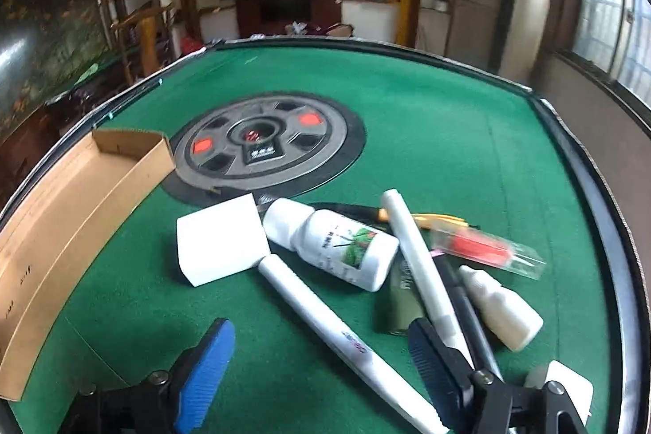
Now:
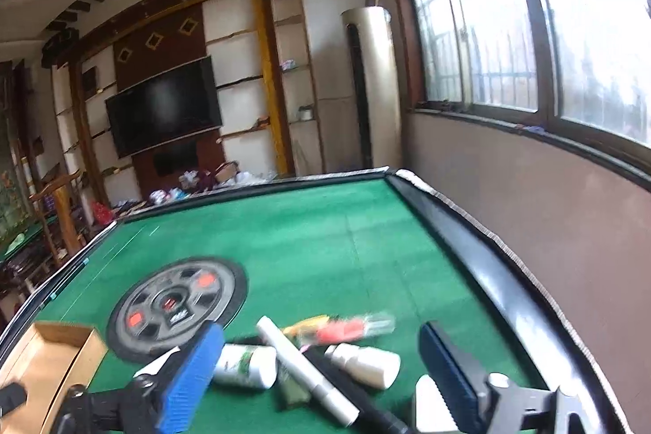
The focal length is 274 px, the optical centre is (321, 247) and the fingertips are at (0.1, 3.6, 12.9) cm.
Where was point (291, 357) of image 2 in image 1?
[424, 262]
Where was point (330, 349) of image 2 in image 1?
[466, 269]
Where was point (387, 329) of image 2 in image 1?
[531, 273]
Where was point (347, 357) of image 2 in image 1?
[490, 290]
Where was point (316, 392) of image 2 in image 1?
[441, 324]
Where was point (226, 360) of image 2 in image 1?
[328, 231]
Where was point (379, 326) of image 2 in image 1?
[524, 266]
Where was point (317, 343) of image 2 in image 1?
[452, 253]
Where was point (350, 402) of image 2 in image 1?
[469, 353]
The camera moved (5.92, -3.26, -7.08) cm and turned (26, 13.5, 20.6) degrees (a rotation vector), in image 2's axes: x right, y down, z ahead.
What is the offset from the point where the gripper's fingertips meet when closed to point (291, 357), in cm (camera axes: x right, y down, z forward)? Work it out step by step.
Same point in image 1: (424, 262)
Lens distortion: small
With the camera's turn undone = (424, 262) rotated by (-26, -13.5, -20.6) degrees = (384, 362)
Parallax in x = 384 − 291 = 93 px
Pixels from centre = 384 − 321 = 63 px
Depth = (focal length × move right − pixels from centre × move ahead) ÷ parallax = (274 × 5.92 − 63 × (-7.08)) ÷ 93 = (1622.08 − (-446.04)) ÷ 93 = 2068.12 ÷ 93 = 22.2 cm
Right of the camera ≈ -2.6 cm
Down from the camera ≈ 9.5 cm
Offset = (right, down, depth) − fingertips = (-2.6, 9.5, 22.2) − (0.1, 3.6, 12.9) = (-2.7, 5.9, 9.3) cm
Between the fingers? no
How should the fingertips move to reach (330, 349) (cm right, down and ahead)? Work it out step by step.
Same point in image 1: (466, 269)
Lens distortion: too large to triangulate
Estimated depth ≈ 23.1 cm
Right of the camera ≈ 0.8 cm
Down from the camera ≈ 9.1 cm
Offset = (right, down, depth) − fingertips = (0.8, 9.1, 23.1) − (0.1, 3.6, 12.9) = (0.7, 5.5, 10.2) cm
Between the fingers? no
